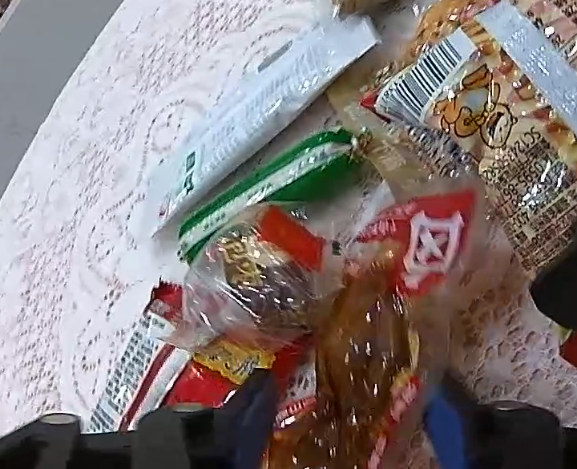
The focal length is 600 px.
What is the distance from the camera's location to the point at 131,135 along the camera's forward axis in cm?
34.4

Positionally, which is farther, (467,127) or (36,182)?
(36,182)

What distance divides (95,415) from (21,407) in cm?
13.2

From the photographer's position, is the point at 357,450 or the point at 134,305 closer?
the point at 357,450

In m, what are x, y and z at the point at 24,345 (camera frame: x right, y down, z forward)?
(-0.161, 0.066, 0.333)

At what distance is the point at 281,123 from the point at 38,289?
0.687 ft

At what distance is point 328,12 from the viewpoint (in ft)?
0.762

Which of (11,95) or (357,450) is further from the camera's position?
(11,95)

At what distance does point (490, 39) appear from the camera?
0.419 feet

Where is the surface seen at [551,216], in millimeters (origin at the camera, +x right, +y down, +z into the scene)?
(55, -4, 117)

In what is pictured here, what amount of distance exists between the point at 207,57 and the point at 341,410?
0.237 meters

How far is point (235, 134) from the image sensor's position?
0.237 m

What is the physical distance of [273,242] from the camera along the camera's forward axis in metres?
0.173

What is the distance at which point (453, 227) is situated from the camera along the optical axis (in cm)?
14.1

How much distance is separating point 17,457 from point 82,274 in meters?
0.243

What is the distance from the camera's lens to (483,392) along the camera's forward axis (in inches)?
5.93

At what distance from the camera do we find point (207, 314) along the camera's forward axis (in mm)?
185
